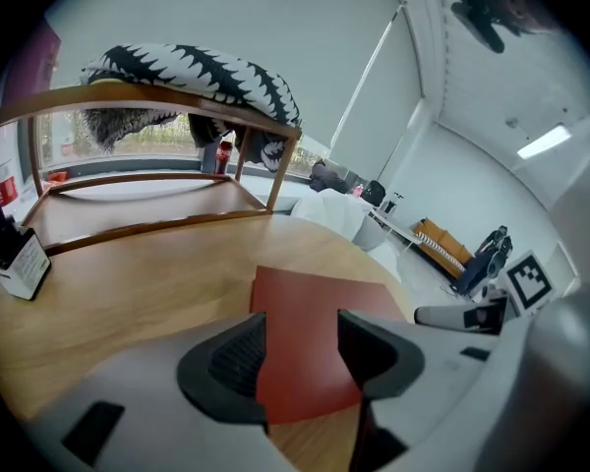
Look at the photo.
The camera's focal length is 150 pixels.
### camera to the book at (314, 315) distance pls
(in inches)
roughly 6.4 in

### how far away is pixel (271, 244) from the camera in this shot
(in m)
roughly 0.304 m

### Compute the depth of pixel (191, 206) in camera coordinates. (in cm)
roughly 34.9 cm

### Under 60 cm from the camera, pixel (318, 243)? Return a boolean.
true

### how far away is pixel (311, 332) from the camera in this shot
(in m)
roughly 0.141 m

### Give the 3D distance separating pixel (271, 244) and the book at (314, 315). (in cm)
roughly 17.6 cm

